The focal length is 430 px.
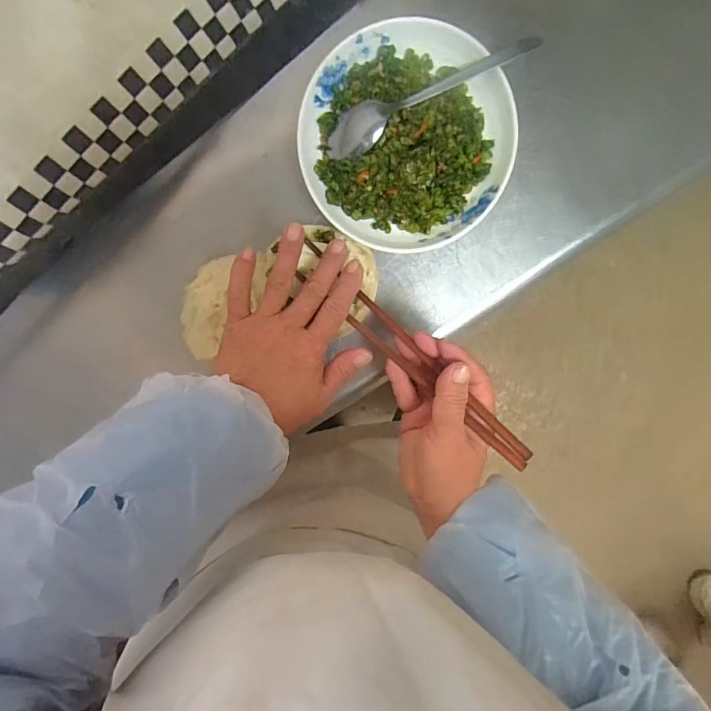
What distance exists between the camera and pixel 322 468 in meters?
0.60

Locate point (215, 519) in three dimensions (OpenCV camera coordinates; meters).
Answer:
(-0.083, 0.098, 0.257)

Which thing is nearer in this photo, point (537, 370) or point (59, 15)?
point (59, 15)

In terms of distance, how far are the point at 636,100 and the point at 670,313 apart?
0.99 meters

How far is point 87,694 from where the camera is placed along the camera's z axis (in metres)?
0.22

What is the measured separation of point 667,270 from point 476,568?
1.18 meters

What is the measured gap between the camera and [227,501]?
0.856 feet

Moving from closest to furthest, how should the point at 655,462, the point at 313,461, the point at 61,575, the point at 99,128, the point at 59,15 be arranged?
the point at 61,575, the point at 59,15, the point at 99,128, the point at 313,461, the point at 655,462

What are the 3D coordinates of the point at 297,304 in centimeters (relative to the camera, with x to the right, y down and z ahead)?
(-4.4, -3.9, 32.6)

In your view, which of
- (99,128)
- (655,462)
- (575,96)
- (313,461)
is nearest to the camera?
(99,128)

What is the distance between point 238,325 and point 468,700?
0.842ft

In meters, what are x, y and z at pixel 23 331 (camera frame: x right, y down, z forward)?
(-0.333, -0.024, 0.431)

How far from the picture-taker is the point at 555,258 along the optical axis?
1.300 ft

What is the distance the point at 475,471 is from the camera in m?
0.32

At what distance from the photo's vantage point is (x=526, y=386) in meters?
1.21

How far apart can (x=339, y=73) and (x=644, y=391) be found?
3.950 ft

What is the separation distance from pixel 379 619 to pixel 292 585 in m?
0.05

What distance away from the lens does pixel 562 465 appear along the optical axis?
120.4 cm

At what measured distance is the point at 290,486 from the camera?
0.56 meters

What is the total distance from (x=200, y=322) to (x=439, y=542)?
268mm

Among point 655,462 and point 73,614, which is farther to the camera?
point 655,462

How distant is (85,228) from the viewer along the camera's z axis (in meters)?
0.39

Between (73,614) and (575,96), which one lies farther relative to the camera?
(575,96)
